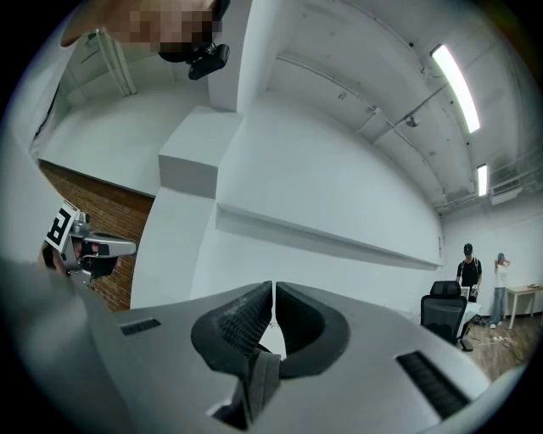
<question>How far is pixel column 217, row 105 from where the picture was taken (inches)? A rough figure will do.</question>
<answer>roughly 29 inches</answer>
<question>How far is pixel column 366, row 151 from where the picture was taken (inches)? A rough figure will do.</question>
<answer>roughly 57 inches</answer>
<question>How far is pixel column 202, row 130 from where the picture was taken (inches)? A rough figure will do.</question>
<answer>roughly 26 inches</answer>
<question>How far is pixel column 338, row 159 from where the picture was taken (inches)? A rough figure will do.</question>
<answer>roughly 47 inches</answer>
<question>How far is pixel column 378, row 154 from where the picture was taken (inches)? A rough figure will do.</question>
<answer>roughly 61 inches</answer>
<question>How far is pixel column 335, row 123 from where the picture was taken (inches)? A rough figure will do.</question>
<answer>roughly 55 inches</answer>
